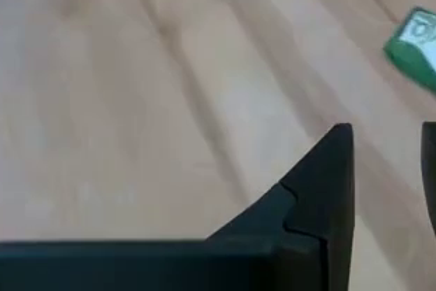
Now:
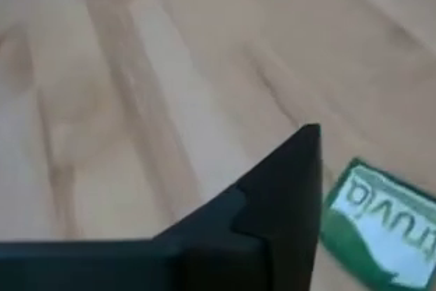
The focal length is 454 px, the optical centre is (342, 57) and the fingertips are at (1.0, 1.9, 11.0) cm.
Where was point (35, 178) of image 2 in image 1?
[146, 33]
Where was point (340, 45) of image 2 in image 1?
out of view
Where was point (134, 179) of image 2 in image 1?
[235, 33]
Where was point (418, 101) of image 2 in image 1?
out of view
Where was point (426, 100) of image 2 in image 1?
out of view
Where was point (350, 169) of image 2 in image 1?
[413, 13]
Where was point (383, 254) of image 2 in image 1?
out of view
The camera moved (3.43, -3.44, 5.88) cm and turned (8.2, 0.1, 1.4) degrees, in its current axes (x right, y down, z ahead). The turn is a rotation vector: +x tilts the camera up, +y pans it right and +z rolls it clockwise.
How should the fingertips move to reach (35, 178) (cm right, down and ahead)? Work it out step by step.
Same point in image 1: (146, 33)
Lens distortion: small
Without the rotation = (146, 33) rotated by (-8.2, -0.1, -1.4) degrees = (145, 103)
Disparity in x = 145 - 35 = 110 px
Pixels from centre = 145 - 342 = -197 px
Depth = (focal length * move right - pixels from centre * move ahead) / disparity = (454 * 3.43 - (-197) * 5.88) / 110 = (1557.22 - (-1158.36)) / 110 = 2715.58 / 110 = 24.7 cm
Right of the camera ≈ -16.9 cm
Down from the camera ≈ 6.7 cm
From the fingertips = (right, down, depth) - fingertips = (-16.9, 6.7, 24.7) - (1.0, 1.9, 11.0) = (-17.9, 4.8, 13.7) cm
Would the fingertips close on that exact spot? no
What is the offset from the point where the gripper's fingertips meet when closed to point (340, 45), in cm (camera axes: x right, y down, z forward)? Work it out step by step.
Same point in image 1: out of view, so can't triangulate
Estimated depth ≈ 22.8 cm
Right of the camera = (x - centre x) * depth / focal length = (340 - 342) * 22.8 / 454 = -0.1 cm
Down from the camera = (y - centre y) * depth / focal length = (45 - 57) * 22.8 / 454 = -0.6 cm
From the fingertips = (right, down, depth) - fingertips = (-0.1, -0.6, 22.8) - (1.0, 1.9, 11.0) = (-1.1, -2.5, 11.8) cm
Would the fingertips close on that exact spot? no
